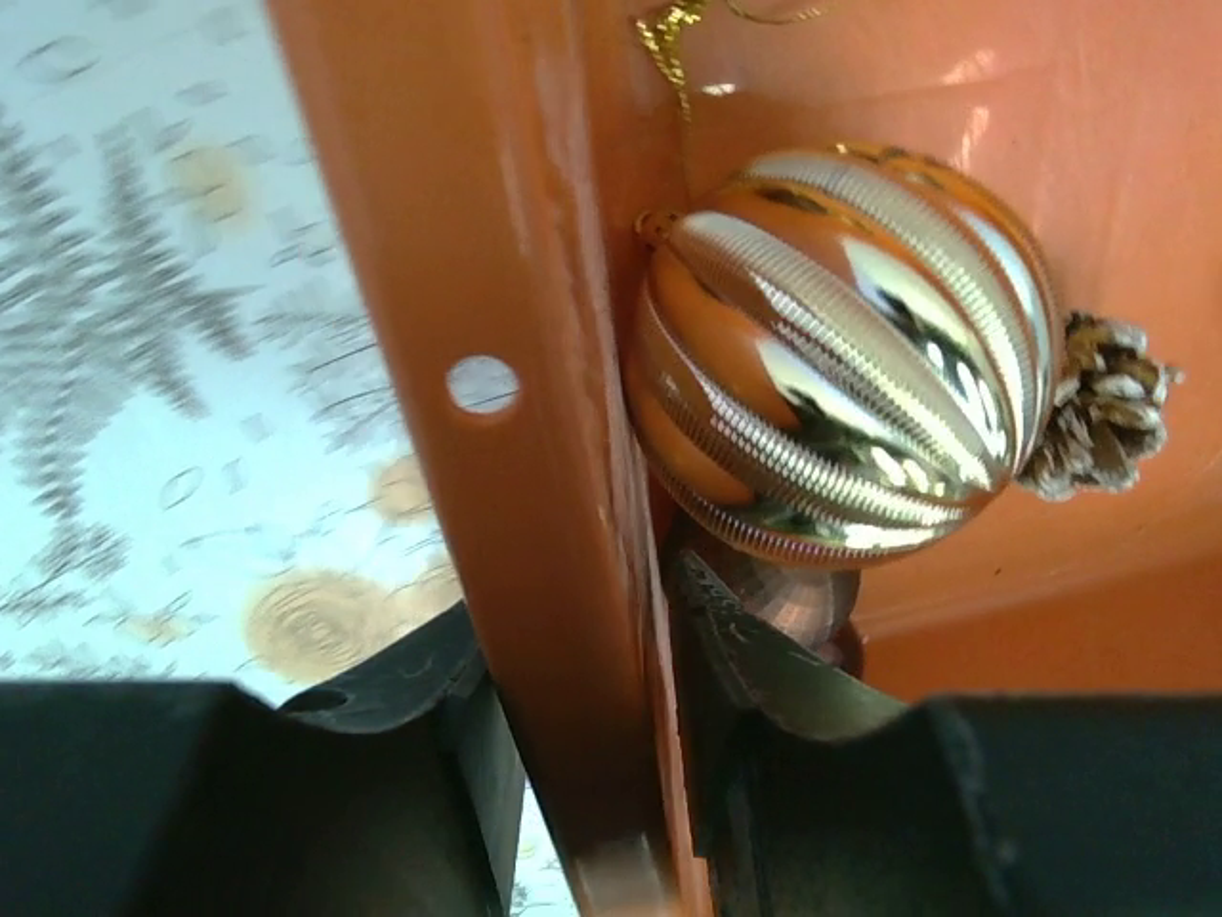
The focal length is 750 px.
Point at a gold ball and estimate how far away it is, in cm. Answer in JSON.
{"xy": [842, 362], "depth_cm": 10.7}
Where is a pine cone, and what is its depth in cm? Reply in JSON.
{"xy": [1104, 425], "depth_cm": 16.0}
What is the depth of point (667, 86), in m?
0.144
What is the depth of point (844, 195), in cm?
11.3
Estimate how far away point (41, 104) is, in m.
0.136
